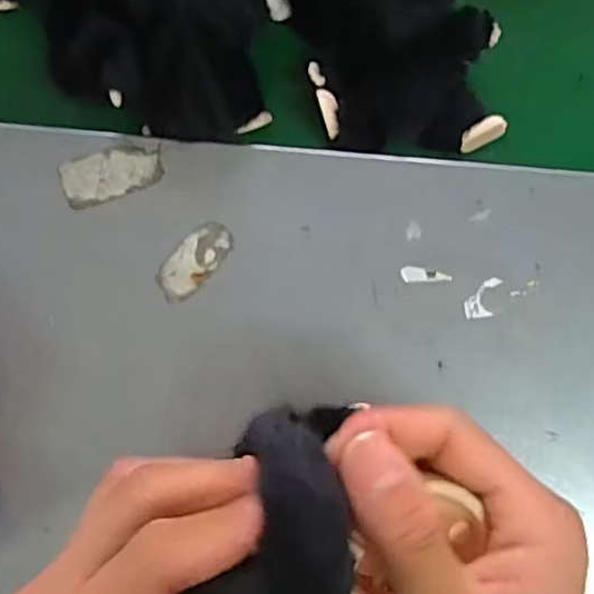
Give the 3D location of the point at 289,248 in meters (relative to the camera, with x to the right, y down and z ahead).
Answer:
(-0.004, -0.024, 0.334)

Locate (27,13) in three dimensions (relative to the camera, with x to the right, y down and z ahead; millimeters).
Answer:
(-151, -159, 380)

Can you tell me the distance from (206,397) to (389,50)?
7.60 inches

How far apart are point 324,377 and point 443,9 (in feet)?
0.63

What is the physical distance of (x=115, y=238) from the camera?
33.6 cm

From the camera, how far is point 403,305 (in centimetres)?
32.9

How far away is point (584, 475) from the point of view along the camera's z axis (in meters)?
0.32

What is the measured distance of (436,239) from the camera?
33.6 centimetres

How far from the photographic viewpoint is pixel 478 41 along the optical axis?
0.35 metres

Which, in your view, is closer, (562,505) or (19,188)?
(562,505)

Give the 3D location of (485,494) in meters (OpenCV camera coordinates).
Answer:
(0.059, 0.061, 0.222)

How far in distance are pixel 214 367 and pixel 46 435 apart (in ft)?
0.26

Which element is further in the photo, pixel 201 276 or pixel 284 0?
pixel 284 0

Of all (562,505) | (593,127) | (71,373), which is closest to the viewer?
(562,505)

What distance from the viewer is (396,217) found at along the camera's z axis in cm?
33.6

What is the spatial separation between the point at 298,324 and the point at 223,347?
1.46 inches

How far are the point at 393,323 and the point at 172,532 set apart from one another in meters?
0.16

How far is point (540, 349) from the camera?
329 mm

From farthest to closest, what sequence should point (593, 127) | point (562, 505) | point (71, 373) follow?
1. point (593, 127)
2. point (71, 373)
3. point (562, 505)

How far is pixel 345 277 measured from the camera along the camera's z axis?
0.33 m

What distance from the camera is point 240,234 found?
33.6cm

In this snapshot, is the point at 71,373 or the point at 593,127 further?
the point at 593,127

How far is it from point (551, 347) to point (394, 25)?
17.5 cm
